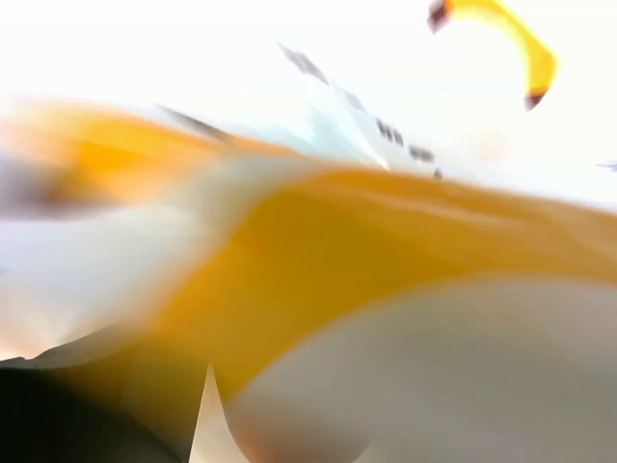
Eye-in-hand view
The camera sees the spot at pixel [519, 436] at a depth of 6 centimeters.
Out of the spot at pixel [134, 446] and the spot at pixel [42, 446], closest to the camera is the spot at pixel [42, 446].
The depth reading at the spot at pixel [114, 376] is 7 centimeters.
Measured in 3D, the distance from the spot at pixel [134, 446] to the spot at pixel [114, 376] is 2 centimeters.
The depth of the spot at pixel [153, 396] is 9 centimeters.
